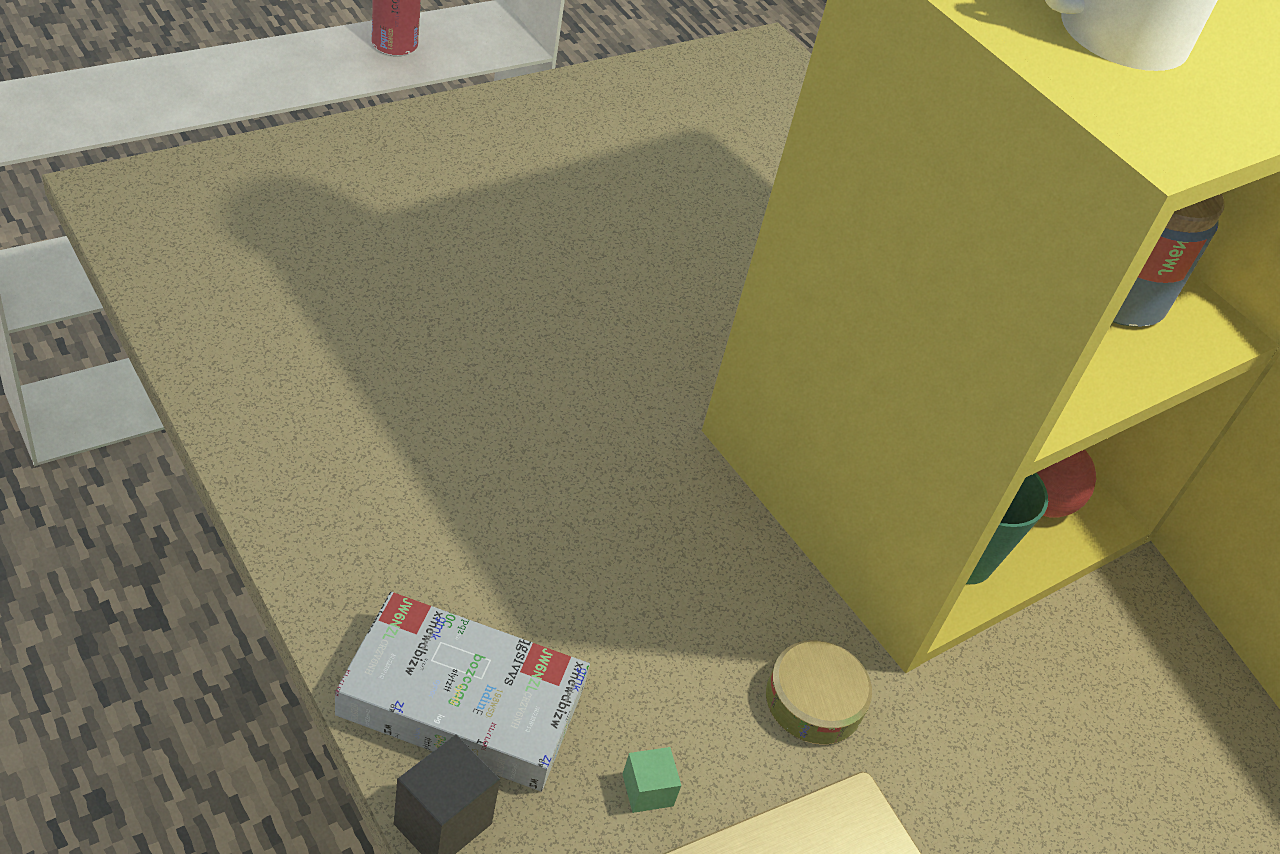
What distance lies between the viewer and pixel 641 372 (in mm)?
1449

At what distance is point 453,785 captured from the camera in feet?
3.38

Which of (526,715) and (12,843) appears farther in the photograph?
(12,843)

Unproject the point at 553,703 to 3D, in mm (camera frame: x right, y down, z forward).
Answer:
(-68, 219, 1131)

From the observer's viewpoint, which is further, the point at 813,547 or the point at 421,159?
the point at 421,159

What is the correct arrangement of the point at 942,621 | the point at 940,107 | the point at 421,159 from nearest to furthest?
the point at 940,107 < the point at 942,621 < the point at 421,159

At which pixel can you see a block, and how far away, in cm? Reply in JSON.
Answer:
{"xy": [446, 799], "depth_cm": 102.3}

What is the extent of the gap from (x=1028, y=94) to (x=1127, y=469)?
22.47 inches

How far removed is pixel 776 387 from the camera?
127.6cm

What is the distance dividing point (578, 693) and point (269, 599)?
0.27 metres

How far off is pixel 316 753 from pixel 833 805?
3.179 feet

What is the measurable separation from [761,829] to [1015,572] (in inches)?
14.83

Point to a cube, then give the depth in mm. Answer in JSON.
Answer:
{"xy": [651, 779], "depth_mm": 1104}

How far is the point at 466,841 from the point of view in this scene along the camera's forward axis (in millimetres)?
1073

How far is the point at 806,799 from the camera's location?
1.14 metres

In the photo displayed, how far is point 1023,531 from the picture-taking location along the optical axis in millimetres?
1240

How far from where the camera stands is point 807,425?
1.25 metres

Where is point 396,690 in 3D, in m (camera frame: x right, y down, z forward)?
(-0.190, 0.206, 1.115)

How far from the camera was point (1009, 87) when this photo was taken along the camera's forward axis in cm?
94.1
